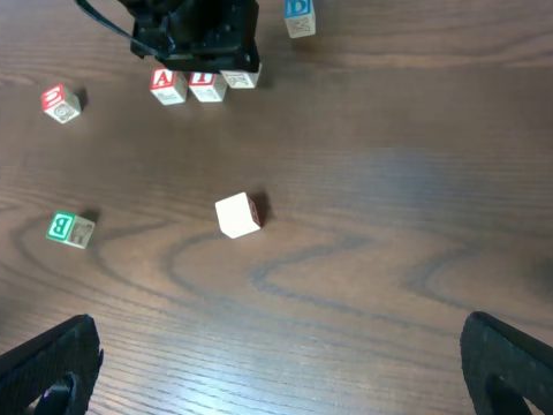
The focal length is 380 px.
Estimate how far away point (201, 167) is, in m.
0.403
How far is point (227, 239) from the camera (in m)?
0.366
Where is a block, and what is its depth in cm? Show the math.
Pixel: (235, 208)
Edges: (231, 197), (243, 234)
Apparent size = √((243 − 231)² + (234 − 197)²) = 39 px
Actual size ≈ 3.7 cm
Distance from the camera = focal length × actual size / apparent size = 380 × 3.7 / 39 = 36.1 cm
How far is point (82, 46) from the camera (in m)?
0.523
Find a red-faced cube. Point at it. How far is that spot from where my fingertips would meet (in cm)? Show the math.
Where the fingertips would meet: at (273, 343), depth ≈ 9.5 cm
Red-faced cube: at (206, 84), depth ≈ 40.1 cm
Ahead = object depth − fingertip depth = 40.1 − 9.5 = 30.6 cm
Right of the fingertips ≈ -7.2 cm
Down from the fingertips ≈ -16.5 cm
Straight-line distance = √(ahead² + right² + down²) = √(30.6² + (-7.2)² + (-16.5)²) = 35.5 cm
